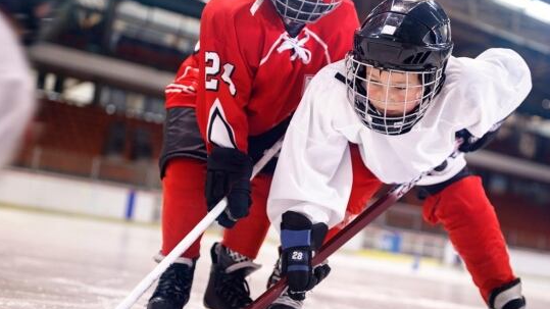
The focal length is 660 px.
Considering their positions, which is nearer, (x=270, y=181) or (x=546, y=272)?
(x=270, y=181)

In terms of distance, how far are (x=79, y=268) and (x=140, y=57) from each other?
397 inches

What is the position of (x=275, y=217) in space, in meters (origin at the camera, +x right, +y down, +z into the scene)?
(0.00, 0.15, 1.57)

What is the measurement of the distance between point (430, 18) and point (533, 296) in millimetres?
5261

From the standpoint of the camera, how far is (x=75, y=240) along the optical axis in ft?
16.5

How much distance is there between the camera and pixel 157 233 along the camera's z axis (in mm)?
8265

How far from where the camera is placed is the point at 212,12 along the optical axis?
1647mm

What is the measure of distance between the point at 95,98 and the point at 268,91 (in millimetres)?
11586

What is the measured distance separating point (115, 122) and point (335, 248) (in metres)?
11.2

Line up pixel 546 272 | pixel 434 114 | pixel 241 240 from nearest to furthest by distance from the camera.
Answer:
pixel 434 114, pixel 241 240, pixel 546 272

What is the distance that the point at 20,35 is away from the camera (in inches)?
32.7

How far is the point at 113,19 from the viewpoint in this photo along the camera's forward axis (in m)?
12.9

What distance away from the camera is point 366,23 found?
1441mm

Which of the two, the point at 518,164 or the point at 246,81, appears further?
the point at 518,164

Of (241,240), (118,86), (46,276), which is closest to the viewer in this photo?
(241,240)

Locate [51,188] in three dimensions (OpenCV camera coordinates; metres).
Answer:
(-3.19, 0.48, 9.61)

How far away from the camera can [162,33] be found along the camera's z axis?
1381 cm

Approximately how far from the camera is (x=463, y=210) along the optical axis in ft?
5.43

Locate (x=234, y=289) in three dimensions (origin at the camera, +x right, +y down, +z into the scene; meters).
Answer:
(-0.11, 0.36, 1.79)

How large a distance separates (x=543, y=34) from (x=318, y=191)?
399 inches

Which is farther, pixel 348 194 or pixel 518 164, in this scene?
pixel 518 164

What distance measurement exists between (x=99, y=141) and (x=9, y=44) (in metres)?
11.7

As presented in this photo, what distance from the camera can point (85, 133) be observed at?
1198 centimetres
